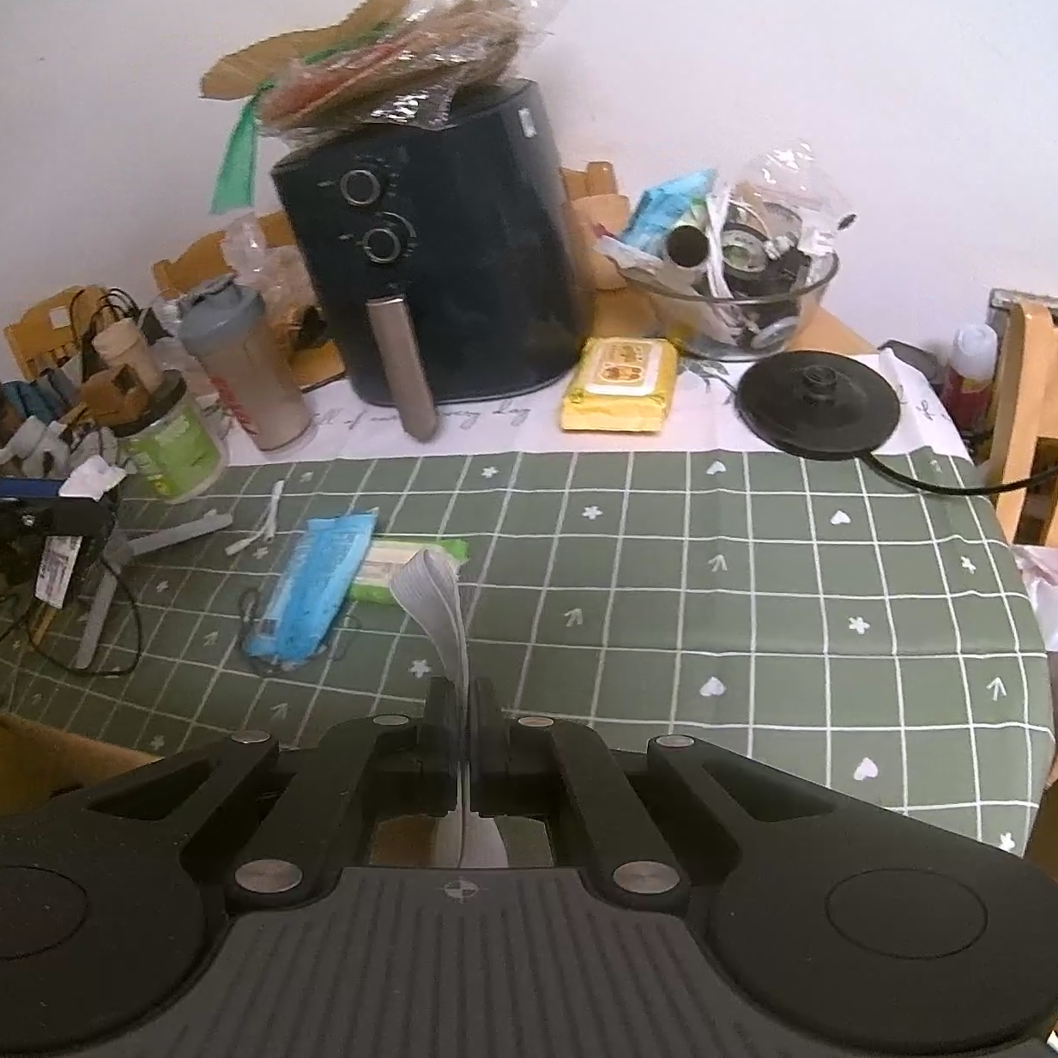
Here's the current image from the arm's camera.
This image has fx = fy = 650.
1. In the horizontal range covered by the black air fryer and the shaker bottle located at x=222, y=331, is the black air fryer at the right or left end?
right
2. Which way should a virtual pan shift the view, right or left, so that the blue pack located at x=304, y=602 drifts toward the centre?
left
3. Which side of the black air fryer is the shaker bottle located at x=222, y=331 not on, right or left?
right
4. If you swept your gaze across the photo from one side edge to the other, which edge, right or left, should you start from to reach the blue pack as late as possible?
right
